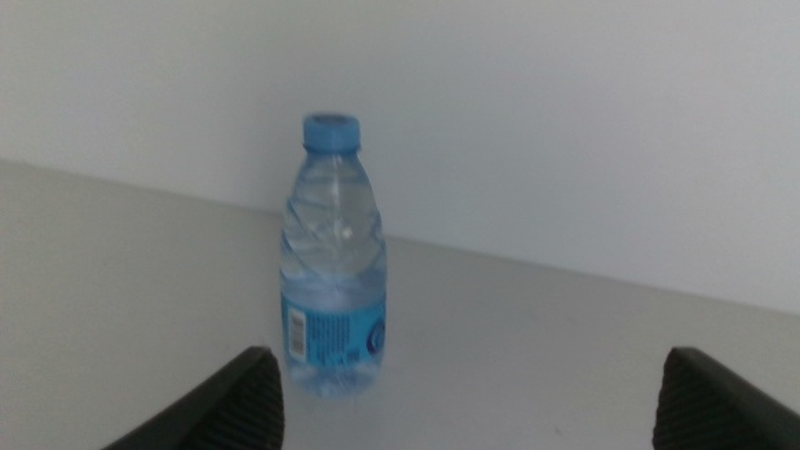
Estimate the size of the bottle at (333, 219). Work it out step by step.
Real size: about 17.1 cm
Endpoints: (333, 114), (333, 397)
Size in pixels = 397 - 114 = 283 px
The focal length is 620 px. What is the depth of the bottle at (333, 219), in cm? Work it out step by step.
Distance = focal length * real size / size in pixels = 620 * 17.1 / 283 = 37.5 cm
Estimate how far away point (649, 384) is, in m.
0.425
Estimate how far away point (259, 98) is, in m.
0.590
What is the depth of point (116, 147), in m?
0.651
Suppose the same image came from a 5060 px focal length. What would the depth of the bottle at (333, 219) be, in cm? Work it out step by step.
Distance = focal length * real size / size in pixels = 5060 * 17.1 / 283 = 305.7 cm
